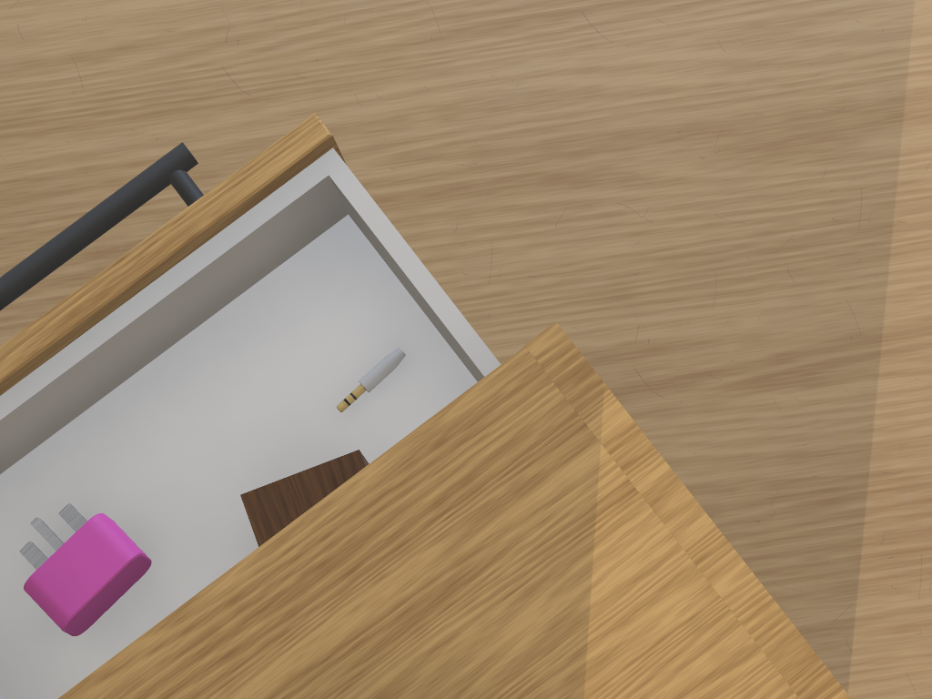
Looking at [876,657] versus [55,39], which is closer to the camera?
[876,657]

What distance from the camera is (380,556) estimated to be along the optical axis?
112.7cm

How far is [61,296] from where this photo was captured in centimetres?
157.7

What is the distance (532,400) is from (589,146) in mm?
454

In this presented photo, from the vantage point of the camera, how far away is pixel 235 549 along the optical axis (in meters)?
1.227

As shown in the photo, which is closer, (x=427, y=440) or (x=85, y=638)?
(x=427, y=440)

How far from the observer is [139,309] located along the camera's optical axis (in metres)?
1.187

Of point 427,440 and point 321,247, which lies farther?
point 321,247

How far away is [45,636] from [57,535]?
1.64 inches

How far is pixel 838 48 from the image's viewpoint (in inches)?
61.74

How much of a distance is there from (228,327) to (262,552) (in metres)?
0.146

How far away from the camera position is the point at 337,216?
4.084 ft

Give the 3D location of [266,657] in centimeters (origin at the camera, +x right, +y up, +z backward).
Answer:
(-7.5, -11.5, -112.3)

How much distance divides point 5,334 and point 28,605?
0.368 m

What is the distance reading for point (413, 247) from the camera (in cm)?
156.6

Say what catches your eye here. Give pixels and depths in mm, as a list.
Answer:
- plug [373,377]: 1231 mm

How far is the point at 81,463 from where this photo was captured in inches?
48.83

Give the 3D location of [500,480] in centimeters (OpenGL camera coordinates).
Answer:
(1.3, -4.9, -112.9)
